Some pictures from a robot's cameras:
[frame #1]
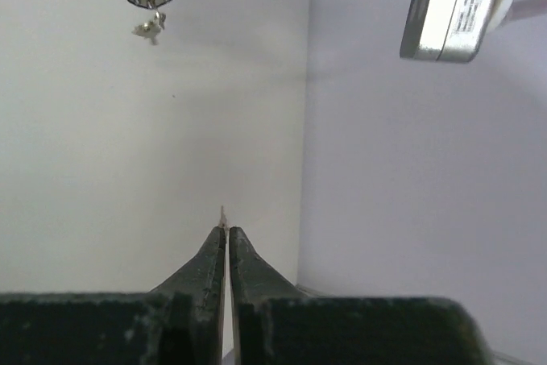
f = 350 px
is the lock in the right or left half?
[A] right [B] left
[A]
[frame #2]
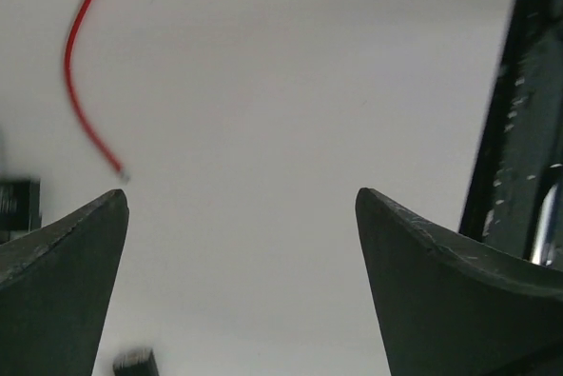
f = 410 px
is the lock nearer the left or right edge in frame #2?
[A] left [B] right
[A]
